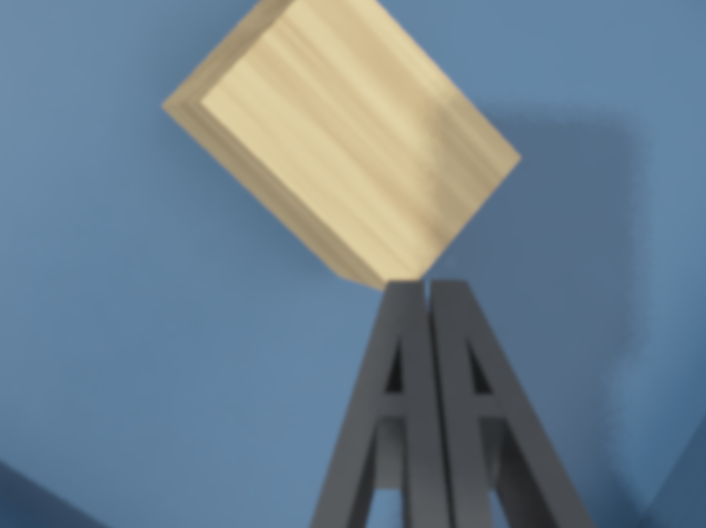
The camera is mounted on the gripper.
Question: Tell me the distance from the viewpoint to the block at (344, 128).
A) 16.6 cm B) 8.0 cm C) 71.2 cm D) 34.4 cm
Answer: A

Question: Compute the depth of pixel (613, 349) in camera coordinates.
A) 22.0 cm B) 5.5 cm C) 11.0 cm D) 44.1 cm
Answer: A

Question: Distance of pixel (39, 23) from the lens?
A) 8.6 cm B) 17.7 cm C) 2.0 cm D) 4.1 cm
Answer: B

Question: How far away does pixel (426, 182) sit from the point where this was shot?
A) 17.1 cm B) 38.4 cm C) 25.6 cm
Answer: A

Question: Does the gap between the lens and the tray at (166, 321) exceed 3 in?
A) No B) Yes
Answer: B

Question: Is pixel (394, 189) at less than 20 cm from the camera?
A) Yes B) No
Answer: A

